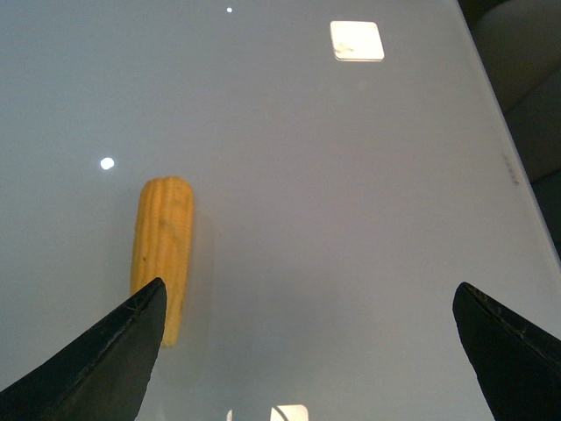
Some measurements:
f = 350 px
Looking at pixel (264, 189) and pixel (187, 260), the camera sits closer to pixel (187, 260).
As far as I can tell, pixel (255, 211) is 38 centimetres from the camera.
Pixel (255, 211) and pixel (547, 404) are 32 centimetres apart.
Between pixel (155, 95) and pixel (547, 404), the one lying at greater depth is pixel (155, 95).
From the lens, pixel (252, 82) is about 46 centimetres away.
From pixel (252, 82) to pixel (264, 189) it is 16 centimetres.
Pixel (202, 117) has a depth from the camera of 43 centimetres.
Pixel (202, 117) lies at a distance from pixel (155, 95) of about 7 centimetres.
